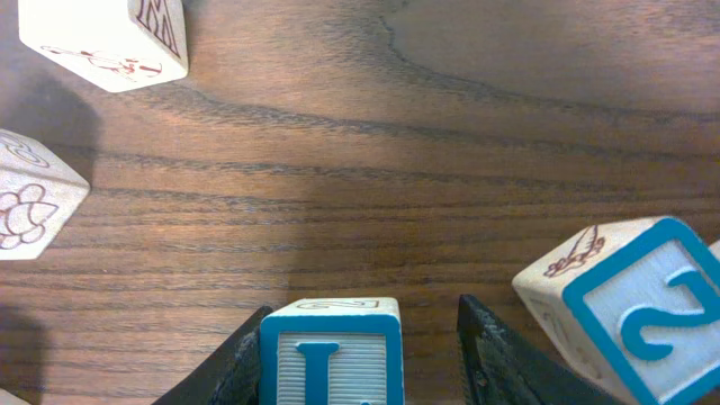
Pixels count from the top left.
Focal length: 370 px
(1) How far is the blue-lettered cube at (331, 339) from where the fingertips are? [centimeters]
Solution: 2 centimetres away.
